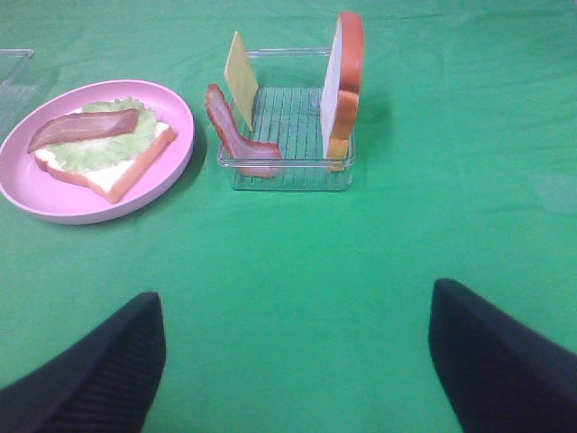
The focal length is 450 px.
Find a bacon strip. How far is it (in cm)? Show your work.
Position in the image: (77, 126)
Edge pixels: (32, 137), (137, 115)
Size in the image = √((137 - 32)² + (137 - 115)²) = 107 px
Real size ≈ 12.1 cm
Distance from the camera = focal length · real size / size in the image = 450 · 12.1 / 107 = 50.9 cm
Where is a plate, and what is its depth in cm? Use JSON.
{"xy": [52, 200], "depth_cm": 46.4}
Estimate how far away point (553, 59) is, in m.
0.57
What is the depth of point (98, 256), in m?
0.42
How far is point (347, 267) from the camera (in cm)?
40.0
